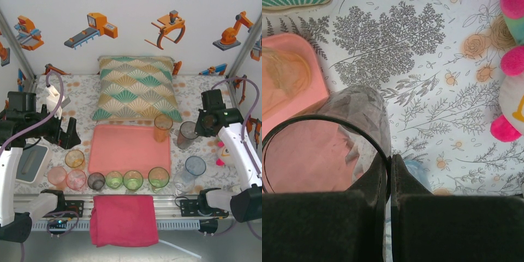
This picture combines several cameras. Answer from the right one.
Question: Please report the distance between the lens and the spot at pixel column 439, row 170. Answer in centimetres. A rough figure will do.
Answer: 35 cm

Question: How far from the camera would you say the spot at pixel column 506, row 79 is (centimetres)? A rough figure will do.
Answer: 25 cm

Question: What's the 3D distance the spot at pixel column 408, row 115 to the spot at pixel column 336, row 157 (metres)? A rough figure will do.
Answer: 0.16 m

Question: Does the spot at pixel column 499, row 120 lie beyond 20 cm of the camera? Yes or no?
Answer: yes

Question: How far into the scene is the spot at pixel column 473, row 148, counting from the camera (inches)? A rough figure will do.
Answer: 13 in

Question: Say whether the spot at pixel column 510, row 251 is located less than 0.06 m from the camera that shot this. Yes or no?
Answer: yes

